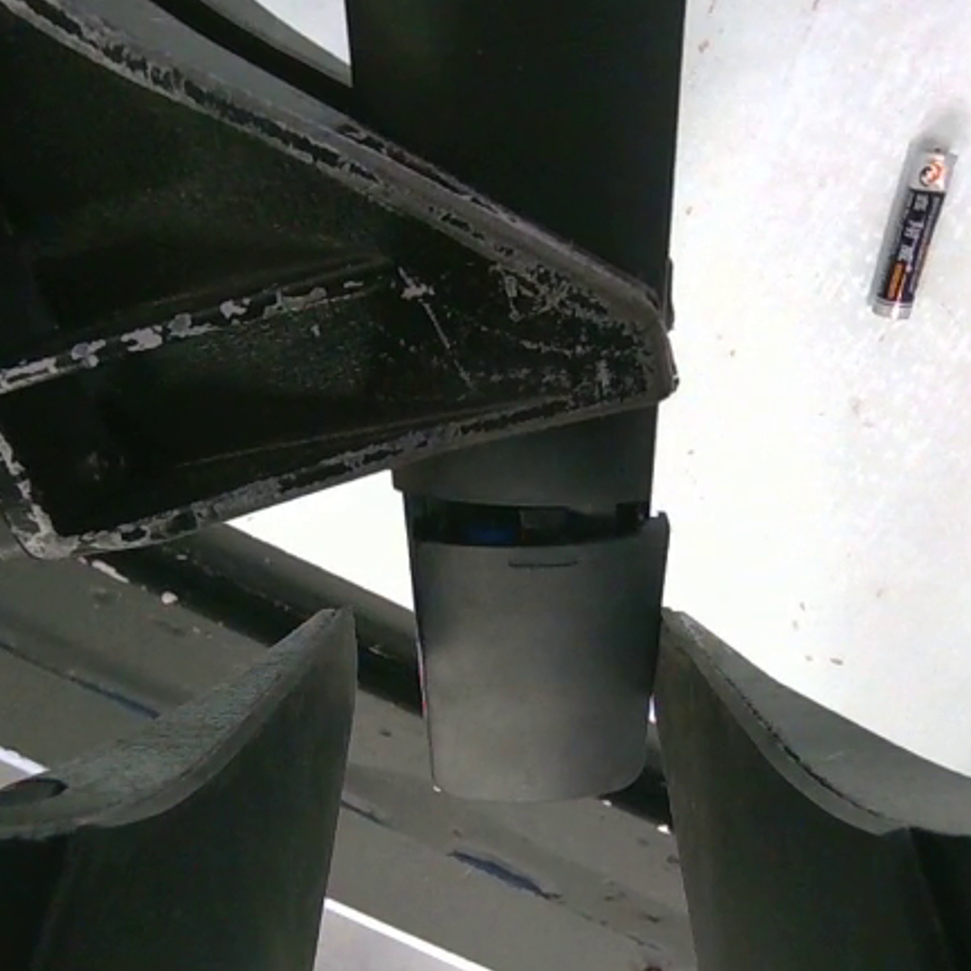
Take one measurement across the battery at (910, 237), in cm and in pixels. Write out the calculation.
True size ≈ 4.2 cm
Endpoints: (888, 315), (935, 149)
Size in the image = sqrt((935 - 888)^2 + (315 - 149)^2) = 173 px
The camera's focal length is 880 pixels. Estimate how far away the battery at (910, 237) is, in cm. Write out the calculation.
Distance from the camera = focal length * true size / size in the image = 880 * 4.2 / 173 = 21.4 cm
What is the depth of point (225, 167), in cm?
9.9
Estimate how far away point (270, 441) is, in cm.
11.6
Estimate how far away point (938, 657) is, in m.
0.289
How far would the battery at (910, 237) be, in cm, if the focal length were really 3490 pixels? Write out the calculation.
Distance from the camera = focal length * true size / size in the image = 3490 * 4.2 / 173 = 84.7 cm
